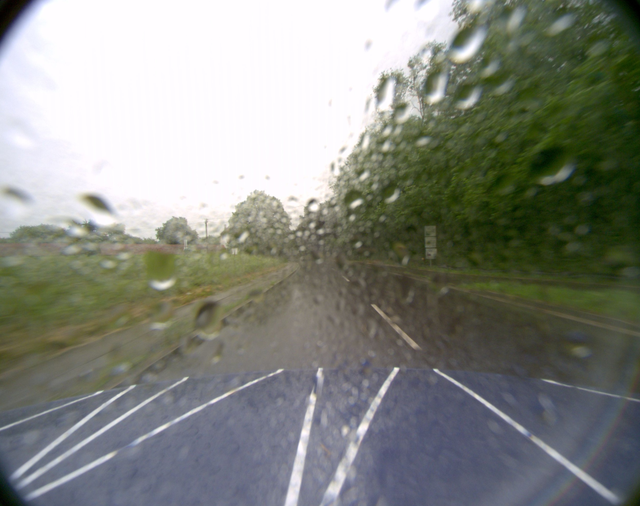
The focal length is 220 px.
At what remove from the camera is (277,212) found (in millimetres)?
57077

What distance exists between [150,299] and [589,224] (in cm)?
1654

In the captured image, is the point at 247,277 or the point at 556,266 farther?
the point at 247,277

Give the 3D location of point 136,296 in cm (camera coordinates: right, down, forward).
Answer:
(-525, 116, 640)

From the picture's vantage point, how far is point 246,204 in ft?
167

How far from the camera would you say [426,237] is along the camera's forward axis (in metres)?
15.9

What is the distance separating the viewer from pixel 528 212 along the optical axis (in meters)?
11.4

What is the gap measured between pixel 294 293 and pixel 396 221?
1155 centimetres

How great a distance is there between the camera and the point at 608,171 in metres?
7.83

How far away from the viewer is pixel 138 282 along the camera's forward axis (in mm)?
7323

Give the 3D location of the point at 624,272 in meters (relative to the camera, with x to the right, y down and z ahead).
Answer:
(10.83, 0.60, 8.04)

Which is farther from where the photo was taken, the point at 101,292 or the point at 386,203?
the point at 386,203

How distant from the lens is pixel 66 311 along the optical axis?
15.8 ft

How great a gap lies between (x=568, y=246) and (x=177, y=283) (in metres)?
15.6

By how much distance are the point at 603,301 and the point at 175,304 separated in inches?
418

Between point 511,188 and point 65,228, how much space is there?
111223 millimetres

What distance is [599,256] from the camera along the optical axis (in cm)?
889

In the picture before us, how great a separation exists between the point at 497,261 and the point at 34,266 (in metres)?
18.1

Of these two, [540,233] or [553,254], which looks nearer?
[553,254]

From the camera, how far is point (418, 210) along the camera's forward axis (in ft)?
51.2

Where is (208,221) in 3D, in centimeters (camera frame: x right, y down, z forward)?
(-2379, -721, 4725)

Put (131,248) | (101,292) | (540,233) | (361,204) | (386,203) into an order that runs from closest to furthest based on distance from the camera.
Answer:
(101,292) → (540,233) → (386,203) → (361,204) → (131,248)

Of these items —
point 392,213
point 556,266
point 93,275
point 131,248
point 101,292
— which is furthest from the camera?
point 131,248
